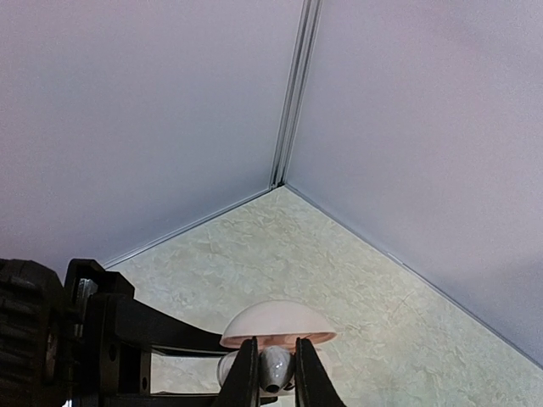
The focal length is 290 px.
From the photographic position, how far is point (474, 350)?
434 millimetres

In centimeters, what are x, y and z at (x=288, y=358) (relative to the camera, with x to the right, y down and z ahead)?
(0.5, 5.6, 9.3)

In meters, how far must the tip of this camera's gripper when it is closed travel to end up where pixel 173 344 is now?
0.047

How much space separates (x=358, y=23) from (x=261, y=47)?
210 millimetres

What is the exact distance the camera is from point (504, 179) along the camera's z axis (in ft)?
1.328

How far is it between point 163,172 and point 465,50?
60.5 cm

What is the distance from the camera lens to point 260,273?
541mm

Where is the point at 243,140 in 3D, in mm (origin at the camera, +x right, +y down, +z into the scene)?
(-66, -143, 660)

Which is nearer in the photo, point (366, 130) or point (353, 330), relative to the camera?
point (353, 330)

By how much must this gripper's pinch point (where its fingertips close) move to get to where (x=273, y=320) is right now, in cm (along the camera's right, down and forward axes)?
(-0.1, -0.8, 0.9)

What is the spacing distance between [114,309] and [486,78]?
22.49 inches

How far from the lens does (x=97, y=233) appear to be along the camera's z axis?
0.476 m

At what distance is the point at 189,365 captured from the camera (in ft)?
1.228

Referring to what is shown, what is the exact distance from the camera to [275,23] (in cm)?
52.9

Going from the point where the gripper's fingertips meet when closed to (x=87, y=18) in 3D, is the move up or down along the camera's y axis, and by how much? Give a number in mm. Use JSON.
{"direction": "up", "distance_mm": 302}

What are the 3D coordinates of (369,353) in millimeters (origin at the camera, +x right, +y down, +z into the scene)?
(165, 258, 430)

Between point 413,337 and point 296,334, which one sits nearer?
point 296,334

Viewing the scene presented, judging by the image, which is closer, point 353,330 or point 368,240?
point 353,330

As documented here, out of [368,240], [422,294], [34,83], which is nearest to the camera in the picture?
[34,83]

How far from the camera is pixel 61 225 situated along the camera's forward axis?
0.408 meters

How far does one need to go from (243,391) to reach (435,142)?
1.814 ft

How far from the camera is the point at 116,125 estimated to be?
16.12 inches

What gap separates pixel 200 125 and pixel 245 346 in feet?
1.688

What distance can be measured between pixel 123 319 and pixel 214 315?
378 mm

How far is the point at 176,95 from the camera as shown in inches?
18.32

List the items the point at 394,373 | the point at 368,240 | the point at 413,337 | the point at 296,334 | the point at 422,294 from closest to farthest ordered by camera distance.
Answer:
the point at 296,334, the point at 394,373, the point at 413,337, the point at 422,294, the point at 368,240

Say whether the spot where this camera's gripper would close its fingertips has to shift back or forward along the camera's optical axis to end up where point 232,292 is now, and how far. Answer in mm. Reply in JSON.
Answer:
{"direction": "forward", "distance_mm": 403}
